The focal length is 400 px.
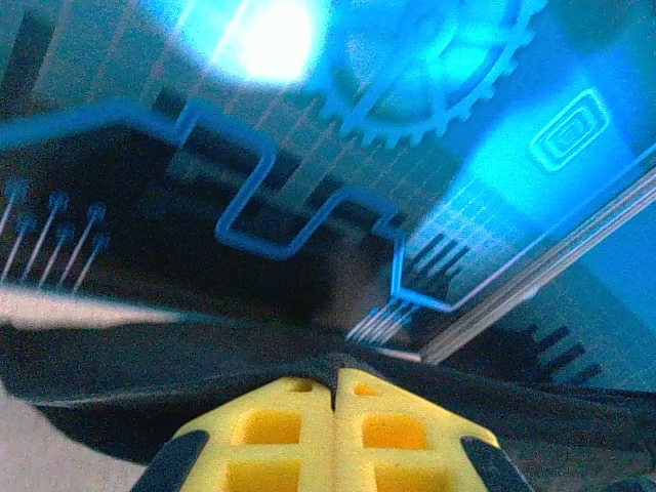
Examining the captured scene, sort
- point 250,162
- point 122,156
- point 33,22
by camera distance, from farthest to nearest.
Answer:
1. point 250,162
2. point 122,156
3. point 33,22

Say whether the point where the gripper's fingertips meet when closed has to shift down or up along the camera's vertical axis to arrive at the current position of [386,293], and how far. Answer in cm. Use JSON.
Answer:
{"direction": "down", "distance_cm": 5.7}

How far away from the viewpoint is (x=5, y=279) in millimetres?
454

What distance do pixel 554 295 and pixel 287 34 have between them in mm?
751

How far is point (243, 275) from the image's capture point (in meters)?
0.591

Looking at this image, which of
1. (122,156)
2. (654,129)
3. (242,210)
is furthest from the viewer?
(654,129)

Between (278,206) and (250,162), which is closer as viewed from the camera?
(250,162)

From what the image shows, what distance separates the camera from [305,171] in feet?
1.626

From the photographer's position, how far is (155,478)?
0.053 metres

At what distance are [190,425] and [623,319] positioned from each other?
887 mm

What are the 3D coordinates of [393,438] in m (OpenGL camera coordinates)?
(0.012, -0.035, -0.072)

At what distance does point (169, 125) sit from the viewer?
39.9 cm

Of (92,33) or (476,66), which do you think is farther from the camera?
(476,66)

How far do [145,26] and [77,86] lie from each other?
0.268 ft

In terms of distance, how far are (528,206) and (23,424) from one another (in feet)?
2.493

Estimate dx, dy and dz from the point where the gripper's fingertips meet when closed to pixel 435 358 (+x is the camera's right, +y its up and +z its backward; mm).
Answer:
(258, -239, -870)

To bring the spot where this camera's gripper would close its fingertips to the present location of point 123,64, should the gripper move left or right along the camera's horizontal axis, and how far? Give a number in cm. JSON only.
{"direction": "left", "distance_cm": 18.1}

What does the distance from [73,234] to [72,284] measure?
8.4cm

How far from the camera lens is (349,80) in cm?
43.0

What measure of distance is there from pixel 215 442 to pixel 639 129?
2.702 ft

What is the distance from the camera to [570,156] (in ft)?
2.107

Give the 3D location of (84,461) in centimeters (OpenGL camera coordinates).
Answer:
(-23.4, -20.8, -37.9)

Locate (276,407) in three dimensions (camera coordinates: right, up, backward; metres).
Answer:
(-0.009, -0.029, -0.071)

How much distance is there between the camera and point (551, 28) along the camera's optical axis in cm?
46.5

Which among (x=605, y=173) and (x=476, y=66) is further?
(x=605, y=173)

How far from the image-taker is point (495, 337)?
0.897 m

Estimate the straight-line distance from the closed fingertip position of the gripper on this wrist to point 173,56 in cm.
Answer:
36.2
